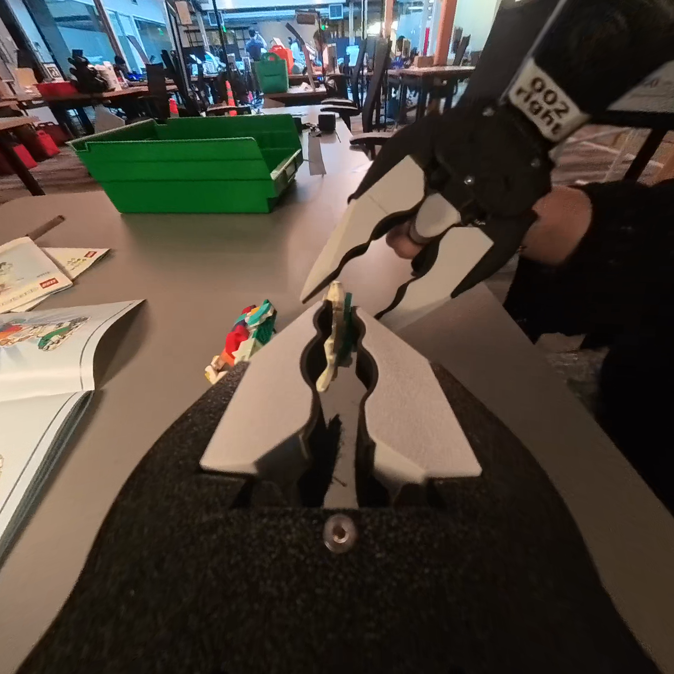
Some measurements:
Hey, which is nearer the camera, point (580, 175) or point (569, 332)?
That's point (569, 332).
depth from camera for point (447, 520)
I'd say 5.2 cm.
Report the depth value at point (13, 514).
I'd estimate 15.0 cm.
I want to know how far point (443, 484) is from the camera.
Its depth is about 6.1 cm.
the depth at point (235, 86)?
About 421.3 cm from the camera.
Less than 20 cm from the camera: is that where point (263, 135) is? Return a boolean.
false
